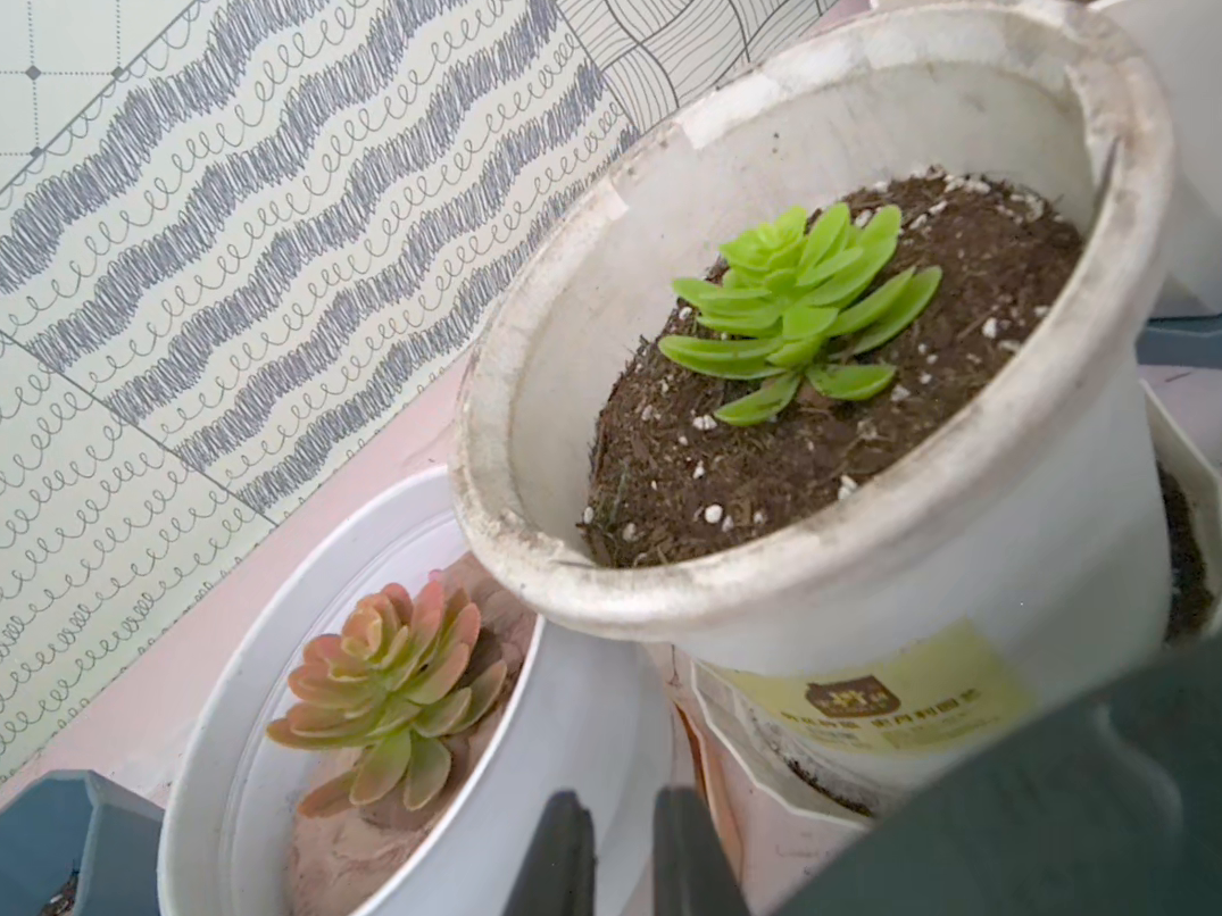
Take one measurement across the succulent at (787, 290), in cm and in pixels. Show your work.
Actual span ≈ 4.8 cm
Edges: (747, 231), (860, 399)
Span in pixels = √((860 − 747)² + (399 − 231)²) = 202 px
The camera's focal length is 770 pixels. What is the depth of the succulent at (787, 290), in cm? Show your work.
Distance from the camera = focal length × actual span ÷ span in pixels = 770 × 4.8 ÷ 202 = 18.3 cm
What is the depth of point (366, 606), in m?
0.22
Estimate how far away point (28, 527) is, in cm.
56.2
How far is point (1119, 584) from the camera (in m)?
0.17
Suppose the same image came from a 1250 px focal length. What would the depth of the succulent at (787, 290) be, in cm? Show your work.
Distance from the camera = focal length × actual span ÷ span in pixels = 1250 × 4.8 ÷ 202 = 29.7 cm
